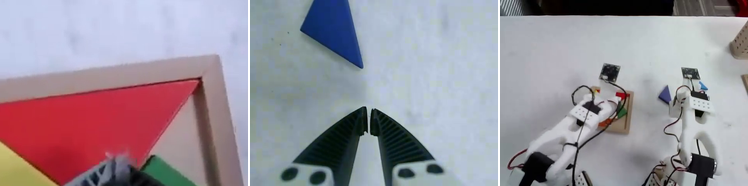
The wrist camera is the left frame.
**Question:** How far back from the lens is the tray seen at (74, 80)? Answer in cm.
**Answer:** Depth: 14.4 cm.

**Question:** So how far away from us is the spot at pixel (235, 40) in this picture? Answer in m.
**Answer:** Roughly 0.162 m from the viewpoint.

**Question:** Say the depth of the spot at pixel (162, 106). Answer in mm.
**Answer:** Roughly 145 mm.

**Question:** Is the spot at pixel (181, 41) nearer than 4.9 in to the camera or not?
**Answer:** No.

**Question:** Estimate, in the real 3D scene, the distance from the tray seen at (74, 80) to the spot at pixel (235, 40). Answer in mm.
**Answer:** About 74 mm, straight-line.

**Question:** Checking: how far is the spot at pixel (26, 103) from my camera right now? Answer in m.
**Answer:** I'd estimate 0.141 m.

